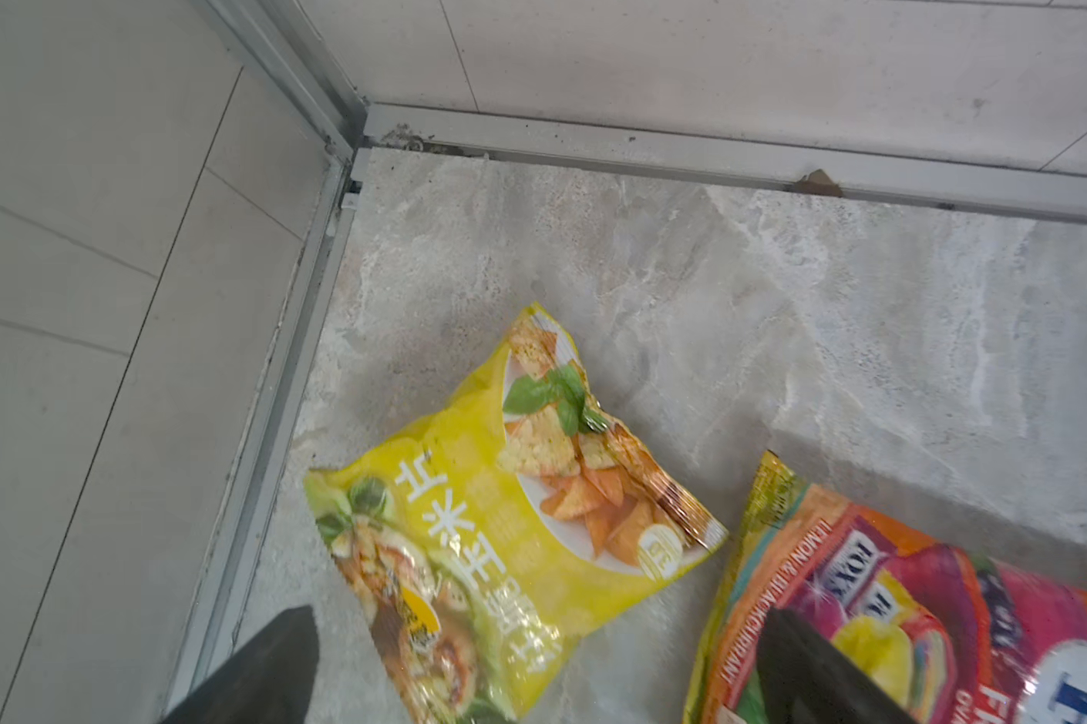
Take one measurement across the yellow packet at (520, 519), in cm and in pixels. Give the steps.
Real size ≈ 12.6 cm
Edges: (373, 639), (630, 432)
Size in the image = √((630 - 373)² + (639 - 432)²) = 330 px
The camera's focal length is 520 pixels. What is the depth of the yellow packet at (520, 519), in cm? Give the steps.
Distance = focal length × real size / size in the image = 520 × 12.6 / 330 = 19.9 cm
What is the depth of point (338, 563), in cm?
21.0
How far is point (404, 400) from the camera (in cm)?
26.6
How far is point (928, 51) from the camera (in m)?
0.222
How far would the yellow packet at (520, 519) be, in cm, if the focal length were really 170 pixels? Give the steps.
Distance = focal length × real size / size in the image = 170 × 12.6 / 330 = 6.5 cm
